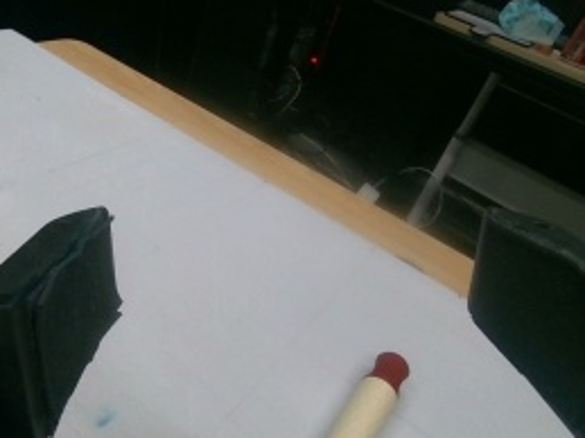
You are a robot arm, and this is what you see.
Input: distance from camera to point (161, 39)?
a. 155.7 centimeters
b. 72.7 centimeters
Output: a. 155.7 centimeters
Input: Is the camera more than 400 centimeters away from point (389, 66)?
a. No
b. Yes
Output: a. No
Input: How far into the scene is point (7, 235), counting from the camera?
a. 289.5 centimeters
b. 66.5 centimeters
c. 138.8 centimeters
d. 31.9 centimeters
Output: d. 31.9 centimeters
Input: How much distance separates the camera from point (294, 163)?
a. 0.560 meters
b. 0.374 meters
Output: a. 0.560 meters
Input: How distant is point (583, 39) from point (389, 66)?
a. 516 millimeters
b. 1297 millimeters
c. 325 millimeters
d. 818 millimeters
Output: d. 818 millimeters
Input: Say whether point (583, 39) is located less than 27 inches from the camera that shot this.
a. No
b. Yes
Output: a. No
